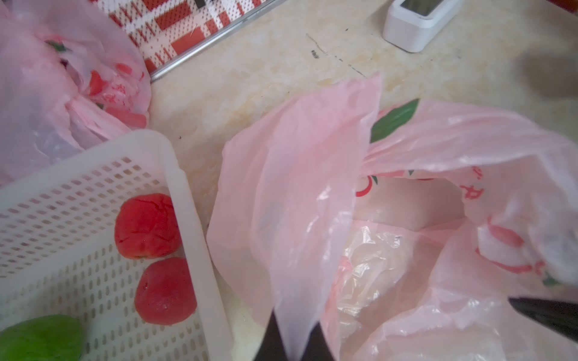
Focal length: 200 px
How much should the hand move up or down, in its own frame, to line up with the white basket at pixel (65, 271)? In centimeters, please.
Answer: The gripper should go 13.0 cm down.
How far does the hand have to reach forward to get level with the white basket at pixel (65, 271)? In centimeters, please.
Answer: 12.0 cm.
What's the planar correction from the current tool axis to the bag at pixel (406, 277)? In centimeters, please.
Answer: Move the gripper 12.7 cm right and 10.3 cm down.
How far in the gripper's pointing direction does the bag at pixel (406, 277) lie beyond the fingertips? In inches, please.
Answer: Roughly 3.5 in.
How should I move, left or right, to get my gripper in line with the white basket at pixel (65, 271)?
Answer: Left, I think.
